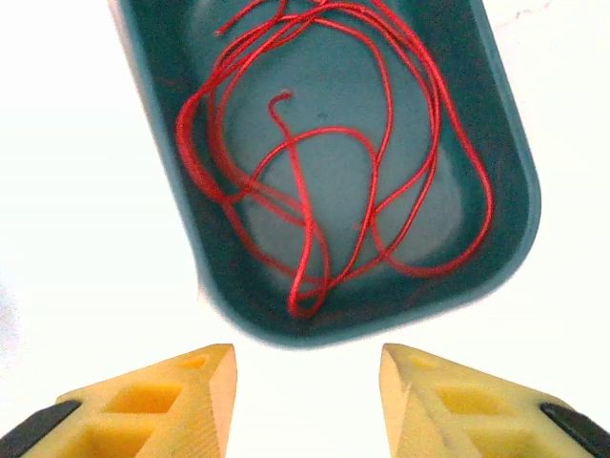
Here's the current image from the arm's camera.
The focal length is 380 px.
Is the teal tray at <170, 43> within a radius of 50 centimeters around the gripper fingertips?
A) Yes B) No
A)

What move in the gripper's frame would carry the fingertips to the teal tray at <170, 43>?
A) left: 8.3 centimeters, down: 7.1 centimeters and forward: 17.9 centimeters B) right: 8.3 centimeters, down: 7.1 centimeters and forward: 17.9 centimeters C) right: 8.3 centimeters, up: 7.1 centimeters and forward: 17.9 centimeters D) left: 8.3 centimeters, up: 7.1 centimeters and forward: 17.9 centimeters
D)

